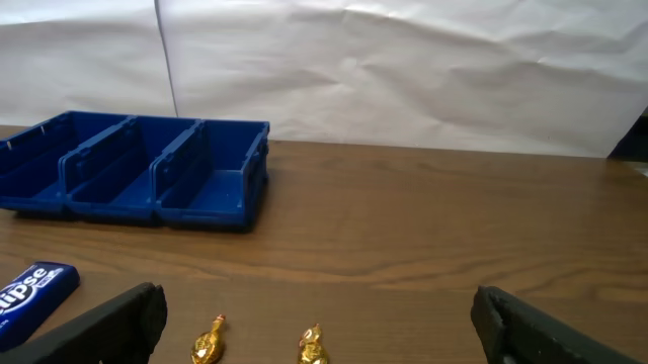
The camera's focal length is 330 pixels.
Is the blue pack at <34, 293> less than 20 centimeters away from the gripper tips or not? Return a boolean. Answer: False
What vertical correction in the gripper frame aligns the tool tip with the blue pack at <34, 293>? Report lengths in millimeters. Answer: 128 millimeters down.
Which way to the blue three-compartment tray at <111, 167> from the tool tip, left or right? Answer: Left.
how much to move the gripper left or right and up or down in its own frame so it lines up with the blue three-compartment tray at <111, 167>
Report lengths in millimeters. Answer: 272 millimeters left; 104 millimeters down.
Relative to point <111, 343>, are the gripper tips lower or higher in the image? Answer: Higher.
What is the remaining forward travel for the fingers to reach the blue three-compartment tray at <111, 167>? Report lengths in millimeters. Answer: Around 300 millimeters.
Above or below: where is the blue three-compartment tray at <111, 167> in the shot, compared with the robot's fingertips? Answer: Above.
